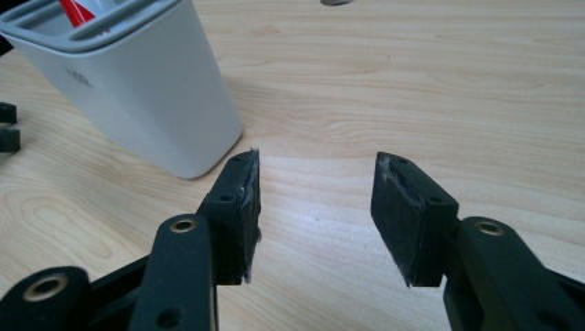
I need to know if the holder seen at (x=130, y=88) is closer than 0.26 m to the camera.
(a) No
(b) Yes
b
Please report the distance between the lens and the surface at (x=162, y=184).
(a) 0.057 m
(b) 0.028 m
(c) 0.116 m
(d) 0.235 m
d
distance the surface at (x=95, y=148) and the holder seen at (x=130, y=88)
(a) 0.161 m
(b) 0.234 m
a
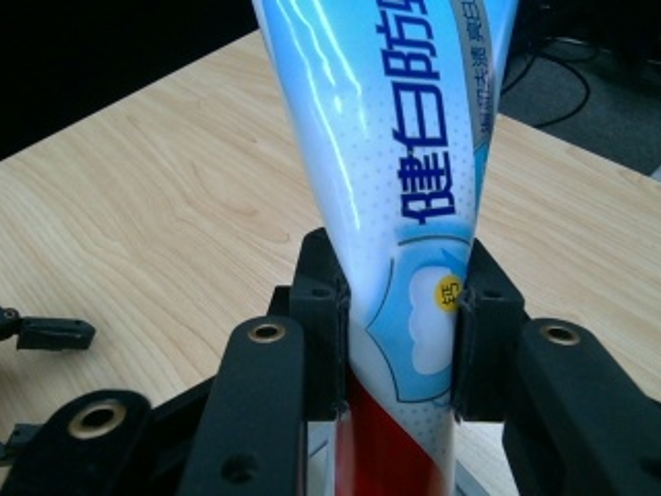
I need to know if the surface at (x=356, y=131) is closer than 0.05 m to the camera.
(a) Yes
(b) No
b
Please report the distance between the lens and the tube seen at (x=399, y=207).
(a) 0.032 m
(b) 0.071 m
b
distance the surface at (x=224, y=180) and the tube seen at (x=399, y=207)
(a) 0.693 m
(b) 0.343 m
b
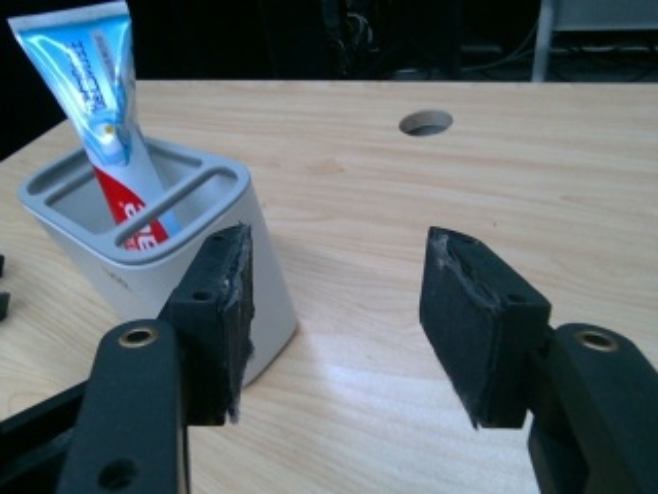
I need to know if the holder seen at (x=159, y=256) is closer than 0.26 m to the camera.
(a) Yes
(b) No
a
Please report the distance between the lens and the surface at (x=202, y=336).
(a) 0.033 m
(b) 0.157 m
(c) 0.072 m
c
distance the surface at (x=619, y=97) and the surface at (x=202, y=336)
(a) 0.446 m
(b) 0.252 m
a
